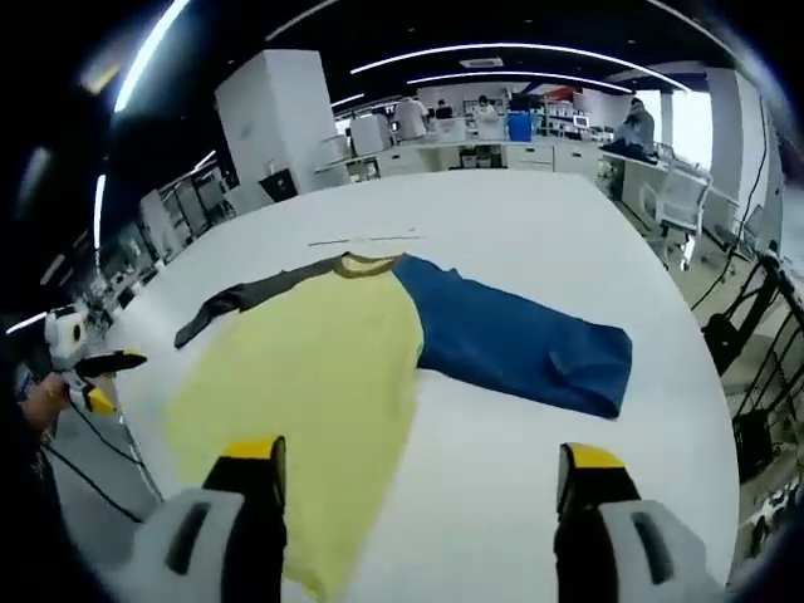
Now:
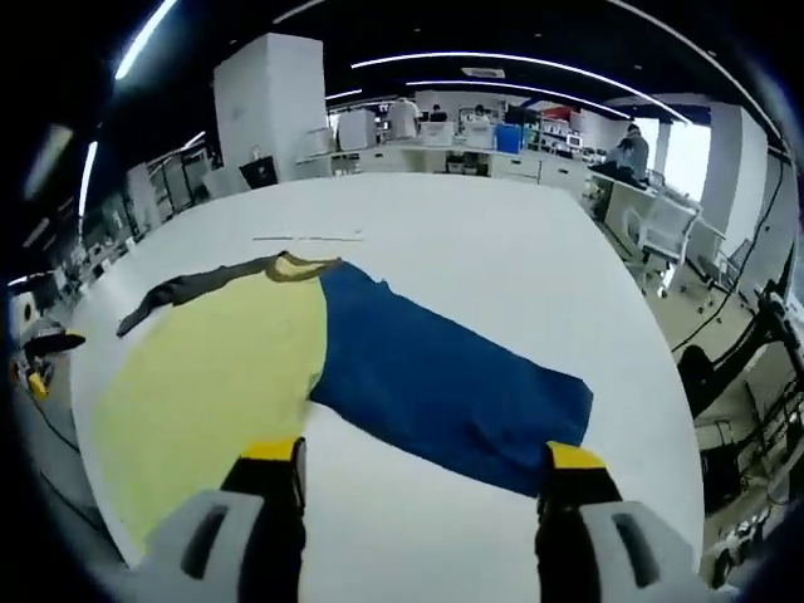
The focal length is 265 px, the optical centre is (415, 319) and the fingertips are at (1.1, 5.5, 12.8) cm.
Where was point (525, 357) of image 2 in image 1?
[578, 317]
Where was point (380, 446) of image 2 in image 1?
[484, 393]
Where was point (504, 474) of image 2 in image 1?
[577, 401]
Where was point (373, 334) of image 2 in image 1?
[457, 311]
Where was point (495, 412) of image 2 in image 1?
[564, 358]
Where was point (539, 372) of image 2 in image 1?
[590, 327]
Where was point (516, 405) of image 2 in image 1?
[578, 352]
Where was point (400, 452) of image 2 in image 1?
[501, 395]
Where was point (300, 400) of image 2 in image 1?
[410, 369]
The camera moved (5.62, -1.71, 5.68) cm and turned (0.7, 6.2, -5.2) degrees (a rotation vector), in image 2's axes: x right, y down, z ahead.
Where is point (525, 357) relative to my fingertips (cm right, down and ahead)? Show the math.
In image 1: (578, 317)
Lens distortion: significant, but it mostly cancels in the depth
Without the rotation = (578, 317) rotated by (-0.7, -6.2, 5.2) degrees = (540, 333)
Shift in y = 333 - 357 = -24 px
Pixels from centre = 333 - 319 = 14 px
Depth = (focal length × move down - pixels from centre × move ahead) / shift = (265 × (-1.71) - 14 × 5.68) / (-24) = (-453.15 - 79.52) / (-24) = -532.67 / (-24) = 22.2 cm
Right of the camera ≈ 9.9 cm
Down from the camera ≈ 3.4 cm
Offset = (right, down, depth) - fingertips = (9.9, 3.4, 22.2) - (1.1, 5.5, 12.8) = (8.8, -2.1, 9.4) cm
Between the fingers? no
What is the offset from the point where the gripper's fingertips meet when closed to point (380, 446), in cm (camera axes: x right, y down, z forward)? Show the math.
In image 1: (484, 393)
Lens distortion: too large to triangulate
Depth ≈ 17.1 cm
Right of the camera ≈ -2.5 cm
Down from the camera ≈ 9.0 cm
Offset = (right, down, depth) - fingertips = (-2.5, 9.0, 17.1) - (1.1, 5.5, 12.8) = (-3.6, 3.5, 4.3) cm
Between the fingers? no
